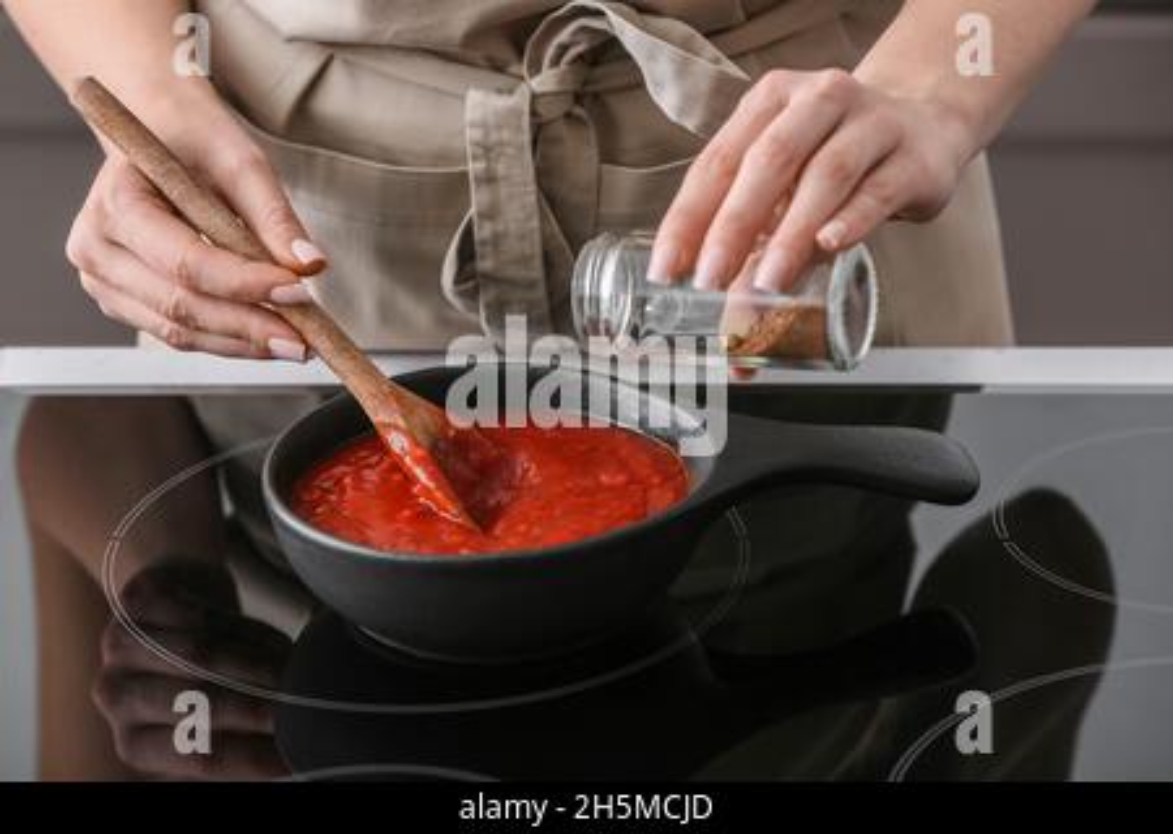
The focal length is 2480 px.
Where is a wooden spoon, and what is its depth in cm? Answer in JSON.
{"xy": [314, 324], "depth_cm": 90.7}
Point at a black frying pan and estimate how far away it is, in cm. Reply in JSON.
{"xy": [598, 564], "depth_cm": 78.5}
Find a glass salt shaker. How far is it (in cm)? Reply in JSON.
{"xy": [731, 311], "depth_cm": 92.7}
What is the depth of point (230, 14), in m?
1.100
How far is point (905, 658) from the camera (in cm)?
83.2
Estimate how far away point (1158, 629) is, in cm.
84.3
